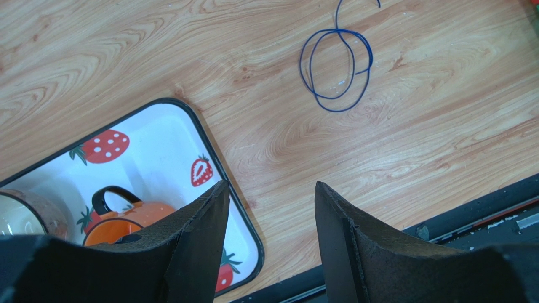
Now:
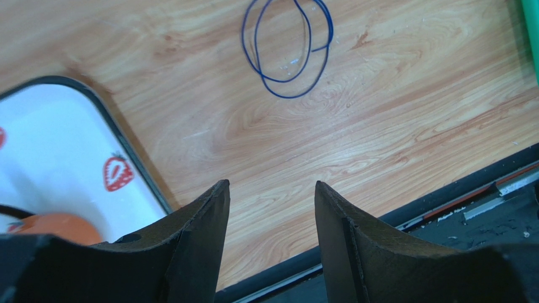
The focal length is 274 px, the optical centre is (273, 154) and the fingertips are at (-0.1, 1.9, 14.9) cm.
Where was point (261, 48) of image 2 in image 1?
[314, 73]
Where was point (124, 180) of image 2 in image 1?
[205, 178]
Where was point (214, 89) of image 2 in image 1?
[277, 106]
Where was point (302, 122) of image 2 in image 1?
[349, 132]
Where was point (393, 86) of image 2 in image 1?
[429, 100]
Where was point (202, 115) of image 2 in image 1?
[267, 126]
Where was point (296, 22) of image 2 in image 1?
[342, 52]
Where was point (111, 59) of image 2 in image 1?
[203, 86]
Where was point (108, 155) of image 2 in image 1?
[195, 157]
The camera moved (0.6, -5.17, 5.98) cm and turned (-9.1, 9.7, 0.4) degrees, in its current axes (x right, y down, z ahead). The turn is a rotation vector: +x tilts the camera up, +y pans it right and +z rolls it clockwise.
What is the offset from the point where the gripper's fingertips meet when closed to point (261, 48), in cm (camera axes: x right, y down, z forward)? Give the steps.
In image 1: (314, 73)
Lens distortion: small
Corrected for the turn = (314, 73) rotated by (9.1, -9.7, -0.4) degrees = (268, 24)
Disparity in y = 24 - 48 = -24 px
Pixels from centre = 24 - 154 = -130 px
Depth = (focal length * move down - pixels from centre * move ahead) / disparity = (274 * (-5.17) - (-130) * 5.98) / (-24) = (-1416.58 - (-777.4)) / (-24) = -639.18 / (-24) = 26.6 cm
Right of the camera = (x - centre x) * depth / focal length = (261 - 273) * 26.6 / 274 = -1.2 cm
Down from the camera = (y - centre y) * depth / focal length = (48 - 154) * 26.6 / 274 = -10.3 cm
Offset = (right, down, depth) - fingertips = (-1.2, -10.3, 26.6) - (-0.1, 1.9, 14.9) = (-1.1, -12.2, 11.7) cm
Would the fingertips close on that exact spot? no
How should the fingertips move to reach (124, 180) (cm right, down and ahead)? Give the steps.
In image 1: (205, 178)
Lens distortion: small
Corrected for the turn = (205, 178) rotated by (9.1, -9.7, -0.4) degrees = (153, 135)
Disparity in y = 135 - 180 = -45 px
Pixels from centre = 135 - 154 = -19 px
Depth = (focal length * move down - pixels from centre * move ahead) / disparity = (274 * (-5.17) - (-19) * 5.98) / (-45) = (-1416.58 - (-113.62)) / (-45) = -1302.96 / (-45) = 29.0 cm
Right of the camera ~ -15.9 cm
Down from the camera ~ 2.9 cm
Offset = (right, down, depth) - fingertips = (-15.9, 2.9, 29.0) - (-0.1, 1.9, 14.9) = (-15.8, 1.0, 14.1) cm
Would the fingertips close on that exact spot? no
